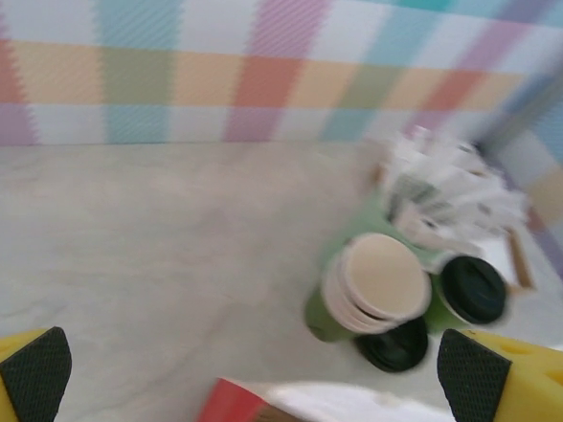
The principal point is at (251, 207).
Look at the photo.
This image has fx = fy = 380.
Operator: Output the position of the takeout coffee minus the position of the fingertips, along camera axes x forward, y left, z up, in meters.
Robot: [0.336, -0.254, -0.061]
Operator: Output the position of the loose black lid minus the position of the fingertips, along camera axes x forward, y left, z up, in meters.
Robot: [0.384, -0.184, -0.141]
